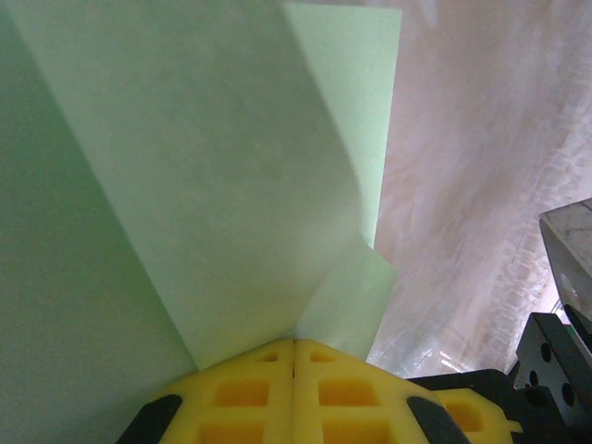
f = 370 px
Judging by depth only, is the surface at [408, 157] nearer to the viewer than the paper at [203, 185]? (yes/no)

no

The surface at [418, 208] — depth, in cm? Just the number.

11.8

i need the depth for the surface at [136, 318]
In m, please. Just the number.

0.061

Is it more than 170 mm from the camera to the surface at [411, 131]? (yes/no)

no

